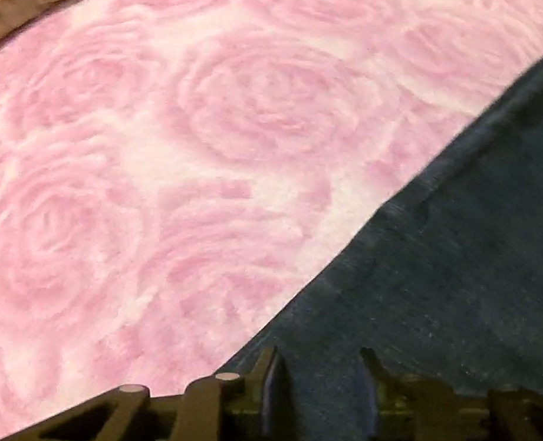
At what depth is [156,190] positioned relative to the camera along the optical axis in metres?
0.216

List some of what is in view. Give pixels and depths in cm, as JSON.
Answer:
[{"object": "pink rose-patterned blanket", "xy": [122, 173], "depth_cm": 22.6}]

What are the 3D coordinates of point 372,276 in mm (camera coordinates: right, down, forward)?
(39, 22, 164)

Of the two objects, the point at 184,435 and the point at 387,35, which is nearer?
the point at 184,435

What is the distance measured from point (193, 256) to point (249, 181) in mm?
45

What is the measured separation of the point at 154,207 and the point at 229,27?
5.92 inches

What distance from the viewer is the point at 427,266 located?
0.162 metres

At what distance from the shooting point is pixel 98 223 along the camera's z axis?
21.1 centimetres

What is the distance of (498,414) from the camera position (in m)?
0.073

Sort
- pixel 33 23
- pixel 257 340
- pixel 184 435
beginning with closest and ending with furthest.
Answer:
pixel 184 435 → pixel 257 340 → pixel 33 23

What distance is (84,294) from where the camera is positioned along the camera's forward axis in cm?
19.1

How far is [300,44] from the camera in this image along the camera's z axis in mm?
263

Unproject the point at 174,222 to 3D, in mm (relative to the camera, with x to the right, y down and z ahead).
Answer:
(-46, 0, 204)

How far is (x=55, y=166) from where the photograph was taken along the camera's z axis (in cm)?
23.8

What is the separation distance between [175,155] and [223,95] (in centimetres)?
4.8

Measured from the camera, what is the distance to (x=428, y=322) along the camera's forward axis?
0.493ft

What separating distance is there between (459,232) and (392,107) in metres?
0.088

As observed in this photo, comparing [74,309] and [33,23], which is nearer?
[74,309]
